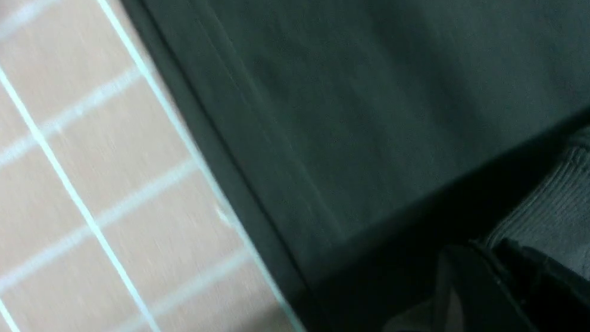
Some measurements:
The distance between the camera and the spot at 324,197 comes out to 8.2 inches.
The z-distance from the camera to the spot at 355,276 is 8.3 inches.
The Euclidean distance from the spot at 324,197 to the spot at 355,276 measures 1.3 inches.
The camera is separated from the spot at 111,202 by 8.2 inches.
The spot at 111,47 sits 8.0 inches from the camera.
